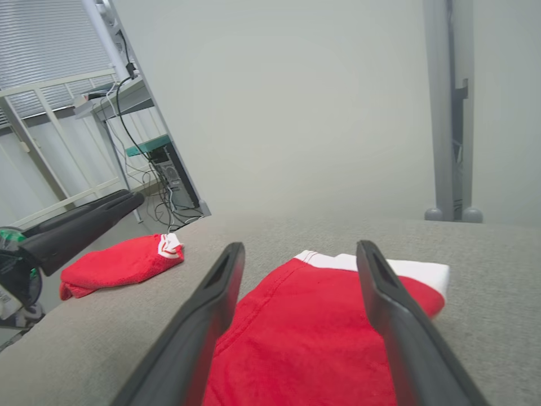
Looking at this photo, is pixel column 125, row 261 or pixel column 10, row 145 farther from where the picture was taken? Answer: Pixel column 10, row 145
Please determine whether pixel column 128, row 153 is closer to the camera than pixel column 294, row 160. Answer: No
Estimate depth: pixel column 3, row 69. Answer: 2.23 m
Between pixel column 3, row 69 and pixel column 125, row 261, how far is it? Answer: 2.68 m
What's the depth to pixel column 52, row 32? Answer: 2.37 m
